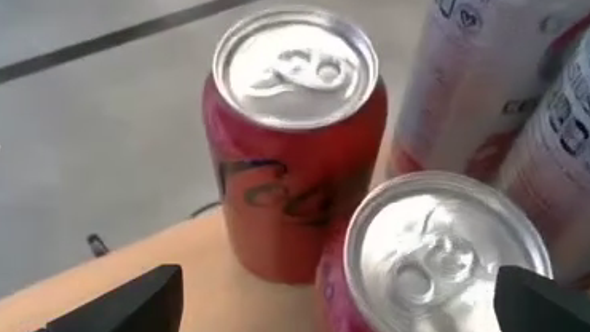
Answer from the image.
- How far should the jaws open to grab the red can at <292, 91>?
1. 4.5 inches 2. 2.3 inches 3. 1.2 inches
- 2. 2.3 inches
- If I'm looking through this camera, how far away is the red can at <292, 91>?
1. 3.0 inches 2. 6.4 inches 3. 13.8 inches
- 2. 6.4 inches
